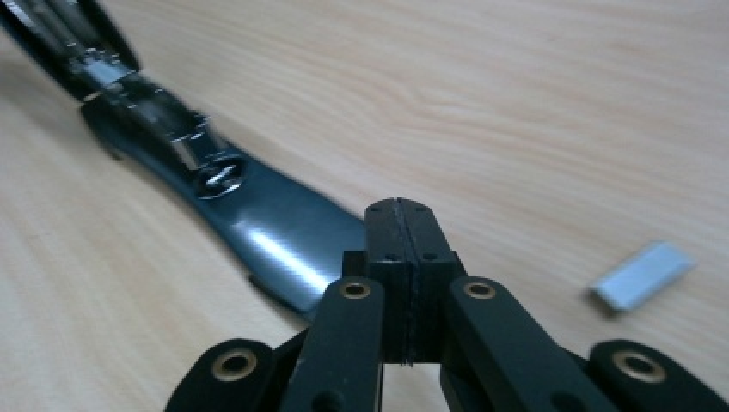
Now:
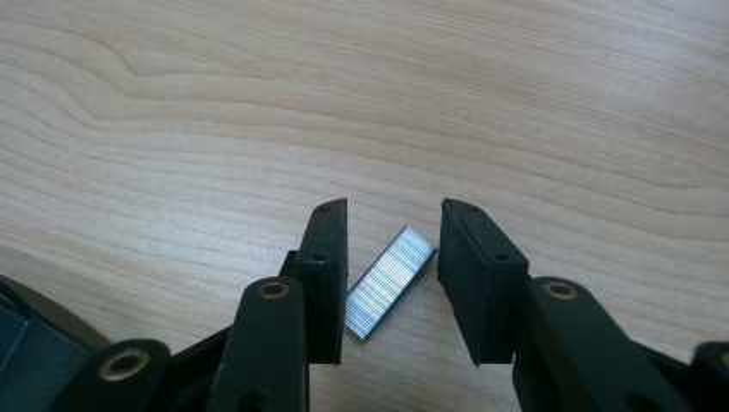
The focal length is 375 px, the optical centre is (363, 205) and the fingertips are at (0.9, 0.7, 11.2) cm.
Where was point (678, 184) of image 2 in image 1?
out of view
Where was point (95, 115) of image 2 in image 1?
[393, 123]
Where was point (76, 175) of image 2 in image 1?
[381, 158]
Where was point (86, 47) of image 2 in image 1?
[390, 80]
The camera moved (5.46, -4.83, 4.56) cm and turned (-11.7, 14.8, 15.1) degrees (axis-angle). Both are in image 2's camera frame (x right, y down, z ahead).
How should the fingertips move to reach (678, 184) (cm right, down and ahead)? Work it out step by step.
Match in image 1: out of view, so can't triangulate
Depth by eye ≈ 12.8 cm
Right of the camera = (x - centre x) * depth / focal length = (678 - 363) * 12.8 / 375 = 10.8 cm
Down from the camera = (y - centre y) * depth / focal length = (184 - 205) * 12.8 / 375 = -0.7 cm
Offset = (right, down, depth) - fingertips = (10.8, -0.7, 12.8) - (0.9, 0.7, 11.2) = (9.9, -1.4, 1.6) cm
Would the fingertips close on that exact spot? no
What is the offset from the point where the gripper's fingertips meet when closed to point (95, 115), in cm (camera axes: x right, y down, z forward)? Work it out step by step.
Match in image 1: (393, 123)
Lens distortion: small
With the camera's turn undone = (393, 123) rotated by (11.7, -14.8, -15.1) degrees = (259, 43)
Parallax in x = 259 - 95 = 164 px
Pixels from centre = 259 - 363 = -104 px
Depth = (focal length * move right - pixels from centre * move ahead) / parallax = (375 * 5.46 - (-104) * 4.56) / 164 = (2047.5 - (-474.24)) / 164 = 2521.74 / 164 = 15.4 cm
Right of the camera ≈ -11.2 cm
Down from the camera ≈ -3.7 cm
Offset = (right, down, depth) - fingertips = (-11.2, -3.7, 15.4) - (0.9, 0.7, 11.2) = (-12.1, -4.4, 4.2) cm
Would the fingertips close on that exact spot? no
